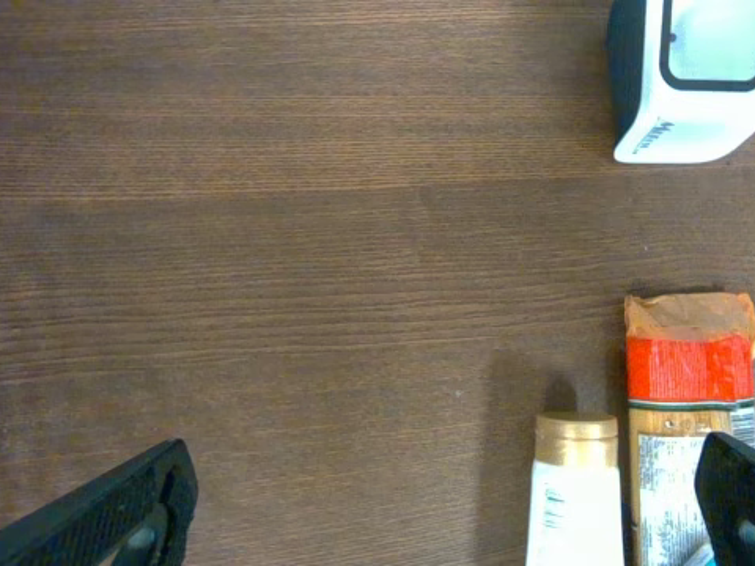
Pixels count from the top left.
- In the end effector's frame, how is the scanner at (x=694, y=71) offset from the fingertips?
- right: 148 mm; up: 53 mm; forward: 262 mm
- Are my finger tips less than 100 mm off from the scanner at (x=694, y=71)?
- no
